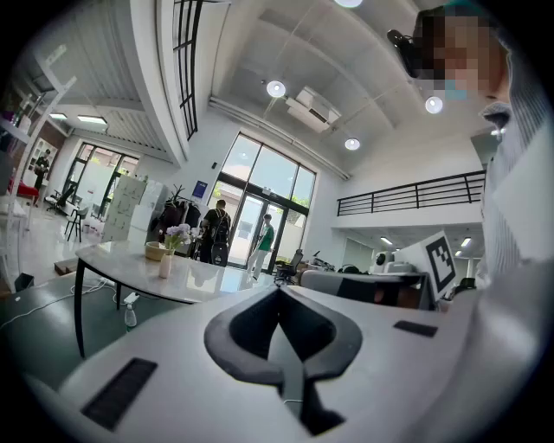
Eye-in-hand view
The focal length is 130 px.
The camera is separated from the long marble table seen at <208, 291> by 2.0 ft.
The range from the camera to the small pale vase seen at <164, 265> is 1.8 ft.
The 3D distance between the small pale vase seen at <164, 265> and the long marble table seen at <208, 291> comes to 0.9 ft.
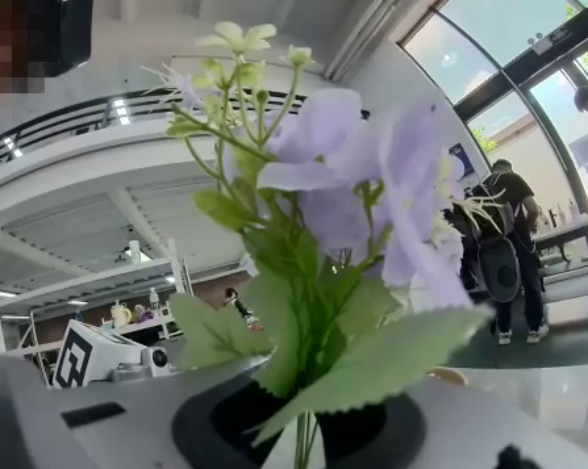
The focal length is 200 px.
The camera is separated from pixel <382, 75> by 9.6 ft.
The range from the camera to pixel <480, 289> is 6.6 ft.
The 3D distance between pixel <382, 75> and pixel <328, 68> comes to 3.7 ft.
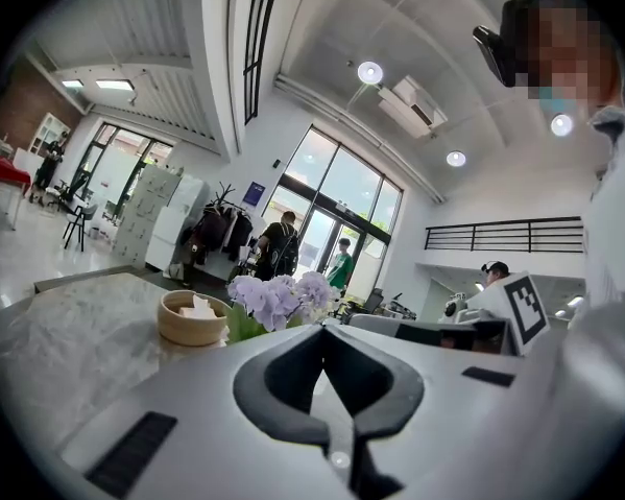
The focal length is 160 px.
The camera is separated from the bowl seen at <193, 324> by 1.0 ft.
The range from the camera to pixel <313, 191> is 12.0 ft.
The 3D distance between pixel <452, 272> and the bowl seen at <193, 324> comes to 19.3 ft.
